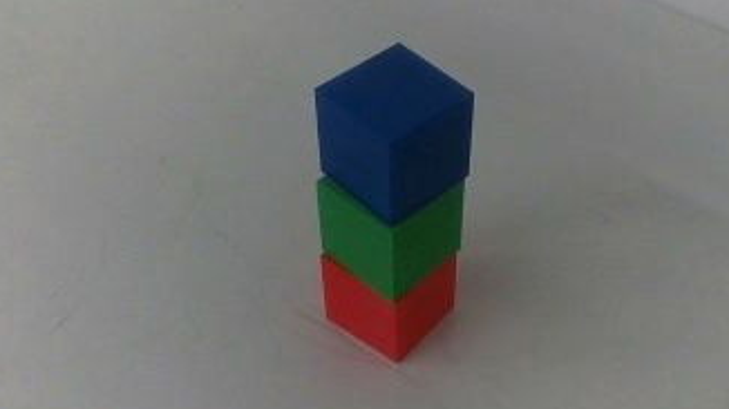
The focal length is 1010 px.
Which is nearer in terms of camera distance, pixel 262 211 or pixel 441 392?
pixel 441 392

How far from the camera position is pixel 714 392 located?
19.78 inches

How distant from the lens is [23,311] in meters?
0.542

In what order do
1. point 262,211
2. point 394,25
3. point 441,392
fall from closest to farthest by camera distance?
point 441,392, point 262,211, point 394,25

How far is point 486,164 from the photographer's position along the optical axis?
622 millimetres

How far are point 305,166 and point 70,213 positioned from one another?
0.466 feet

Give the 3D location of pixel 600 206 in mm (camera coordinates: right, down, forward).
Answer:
(139, 1, 595)

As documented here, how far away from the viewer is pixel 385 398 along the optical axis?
0.499 m

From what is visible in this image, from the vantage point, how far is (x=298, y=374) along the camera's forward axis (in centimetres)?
51.1

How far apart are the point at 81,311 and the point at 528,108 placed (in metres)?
0.309

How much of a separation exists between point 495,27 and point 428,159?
1.038 feet

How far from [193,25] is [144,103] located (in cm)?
9.0

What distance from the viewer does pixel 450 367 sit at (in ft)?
1.681

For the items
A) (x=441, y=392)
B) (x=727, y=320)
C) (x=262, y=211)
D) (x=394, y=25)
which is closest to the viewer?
(x=441, y=392)

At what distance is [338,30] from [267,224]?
0.195 meters

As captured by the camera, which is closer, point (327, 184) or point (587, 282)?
point (327, 184)

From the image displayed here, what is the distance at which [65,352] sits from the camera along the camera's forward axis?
0.522 metres

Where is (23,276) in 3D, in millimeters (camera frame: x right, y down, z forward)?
(-190, 40, 560)

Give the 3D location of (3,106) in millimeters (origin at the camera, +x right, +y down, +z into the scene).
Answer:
(-236, -64, 664)

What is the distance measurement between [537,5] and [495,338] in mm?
309

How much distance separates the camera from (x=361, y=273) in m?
0.486

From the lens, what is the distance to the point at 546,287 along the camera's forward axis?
551 mm

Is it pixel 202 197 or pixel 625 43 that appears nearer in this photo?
pixel 202 197
